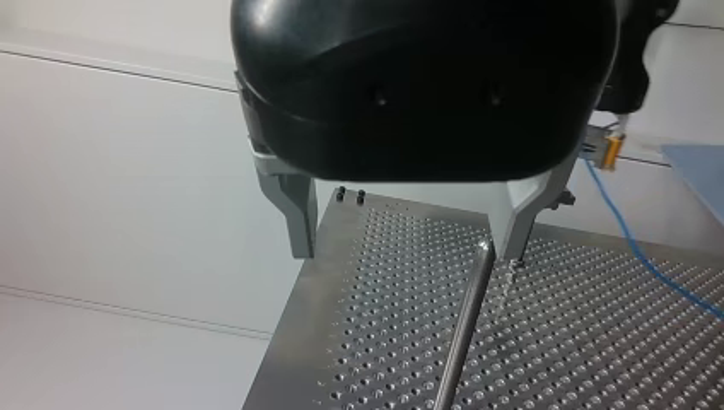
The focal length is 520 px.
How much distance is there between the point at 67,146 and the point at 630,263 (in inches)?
49.52

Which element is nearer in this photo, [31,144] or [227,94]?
[227,94]

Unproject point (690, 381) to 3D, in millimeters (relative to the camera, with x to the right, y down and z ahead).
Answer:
(295, 147, 475)

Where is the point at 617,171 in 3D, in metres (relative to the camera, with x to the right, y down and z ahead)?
(0.576, -0.115, 1.203)

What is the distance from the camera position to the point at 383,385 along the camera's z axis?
0.403m

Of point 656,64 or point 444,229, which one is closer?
point 444,229

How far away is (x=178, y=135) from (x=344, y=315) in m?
0.919

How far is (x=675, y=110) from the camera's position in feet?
4.495

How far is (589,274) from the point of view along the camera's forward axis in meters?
0.653

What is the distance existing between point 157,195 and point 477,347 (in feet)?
3.506

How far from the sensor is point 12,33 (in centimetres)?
131.9

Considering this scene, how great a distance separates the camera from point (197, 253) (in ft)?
4.520

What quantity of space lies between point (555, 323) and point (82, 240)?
1.282m

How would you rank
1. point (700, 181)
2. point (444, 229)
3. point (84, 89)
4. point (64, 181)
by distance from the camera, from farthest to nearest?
point (64, 181)
point (84, 89)
point (700, 181)
point (444, 229)

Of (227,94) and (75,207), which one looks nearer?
(227,94)

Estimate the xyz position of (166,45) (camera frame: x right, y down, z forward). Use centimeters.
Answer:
(-53.4, -46.7, 138.2)

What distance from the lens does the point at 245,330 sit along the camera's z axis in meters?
1.464

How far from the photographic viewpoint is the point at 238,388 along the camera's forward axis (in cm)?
127.5

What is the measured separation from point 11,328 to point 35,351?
0.118 metres

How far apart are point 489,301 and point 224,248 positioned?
959 mm

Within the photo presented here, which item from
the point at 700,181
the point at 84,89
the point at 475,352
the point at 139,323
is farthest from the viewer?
the point at 139,323

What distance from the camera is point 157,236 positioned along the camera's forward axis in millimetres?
1365

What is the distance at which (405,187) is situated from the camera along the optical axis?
126.1 cm
